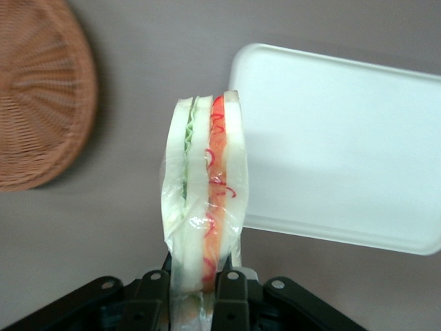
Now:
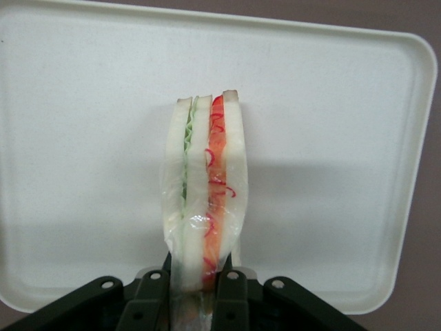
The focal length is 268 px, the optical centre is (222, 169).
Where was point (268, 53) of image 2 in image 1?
[395, 86]
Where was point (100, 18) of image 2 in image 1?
[302, 57]
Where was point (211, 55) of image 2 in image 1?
[361, 84]
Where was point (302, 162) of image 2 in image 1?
[402, 154]
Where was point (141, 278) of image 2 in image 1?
on the gripper
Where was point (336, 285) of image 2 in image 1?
[408, 235]
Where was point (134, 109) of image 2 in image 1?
[309, 111]
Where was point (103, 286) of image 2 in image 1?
on the gripper
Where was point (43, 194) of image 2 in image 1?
hidden
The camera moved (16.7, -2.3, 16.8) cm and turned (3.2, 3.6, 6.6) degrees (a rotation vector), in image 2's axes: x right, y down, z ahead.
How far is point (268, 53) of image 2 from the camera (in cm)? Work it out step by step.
In image 1: (395, 86)
Lens distortion: small
With the camera's turn undone = (395, 86) rotated by (-3.2, -3.6, -6.6) degrees = (360, 87)
Shift in x = 360 - 268 = 92 px
Pixels from centre = 360 - 222 = 138 px
Depth = (focal length * move right - pixels from centre * move ahead) / shift = (268 * 16.7 - 138 * 16.8) / 92 = (4475.6 - 2318.4) / 92 = 2157.2 / 92 = 23.4 cm
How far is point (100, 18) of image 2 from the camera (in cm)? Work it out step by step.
In image 1: (302, 57)
Lens distortion: small
With the camera's turn undone = (302, 57) rotated by (-3.2, -3.6, -6.6) degrees = (271, 69)
Shift in x = 271 - 100 = 171 px
Pixels from centre = 271 - 222 = 49 px
Depth = (focal length * move right - pixels from centre * move ahead) / shift = (268 * 16.7 - 49 * 16.8) / 171 = (4475.6 - 823.2) / 171 = 3652.4 / 171 = 21.4 cm
